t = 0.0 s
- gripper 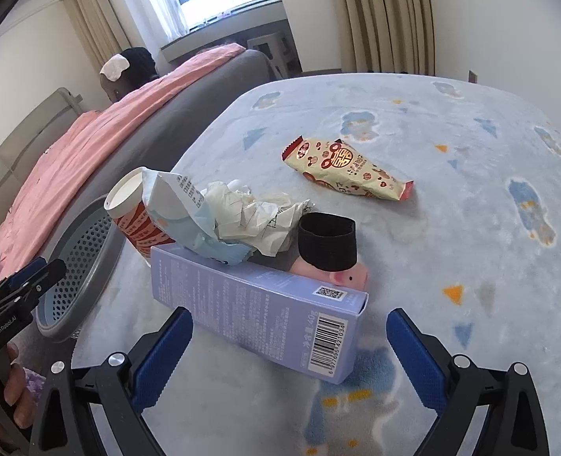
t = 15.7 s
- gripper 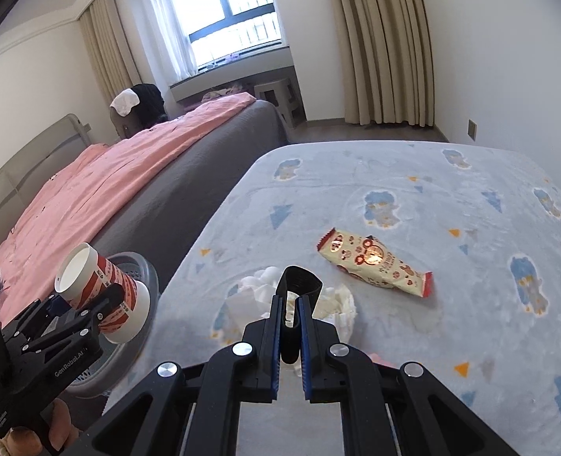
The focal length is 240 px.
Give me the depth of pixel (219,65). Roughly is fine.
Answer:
Pixel (219,65) sits about 194 centimetres away.
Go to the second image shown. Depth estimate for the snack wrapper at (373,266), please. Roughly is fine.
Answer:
Its depth is about 22 centimetres.
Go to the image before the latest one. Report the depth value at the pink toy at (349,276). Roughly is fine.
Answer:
13 centimetres or so.
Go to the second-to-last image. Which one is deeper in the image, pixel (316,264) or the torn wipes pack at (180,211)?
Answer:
The farther one is pixel (316,264).
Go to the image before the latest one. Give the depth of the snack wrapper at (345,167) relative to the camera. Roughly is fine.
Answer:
Its depth is about 20 centimetres.
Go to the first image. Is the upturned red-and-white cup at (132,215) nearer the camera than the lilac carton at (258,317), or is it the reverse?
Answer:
It looks like the lilac carton is nearer.
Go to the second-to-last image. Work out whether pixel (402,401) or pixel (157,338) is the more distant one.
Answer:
Probably pixel (402,401).
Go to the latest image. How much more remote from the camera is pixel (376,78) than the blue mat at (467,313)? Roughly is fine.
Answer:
Something like 123 centimetres.
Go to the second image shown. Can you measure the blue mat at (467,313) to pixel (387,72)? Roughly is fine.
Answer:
They're about 176 centimetres apart.
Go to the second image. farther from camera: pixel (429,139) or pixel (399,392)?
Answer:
It would be pixel (429,139).
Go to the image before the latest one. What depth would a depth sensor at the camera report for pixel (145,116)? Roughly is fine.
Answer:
I'd estimate 54 centimetres.
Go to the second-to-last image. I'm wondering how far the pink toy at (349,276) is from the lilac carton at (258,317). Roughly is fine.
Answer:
Somewhere around 5 centimetres.
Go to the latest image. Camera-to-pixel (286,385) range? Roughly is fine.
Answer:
About 17 centimetres from the camera.
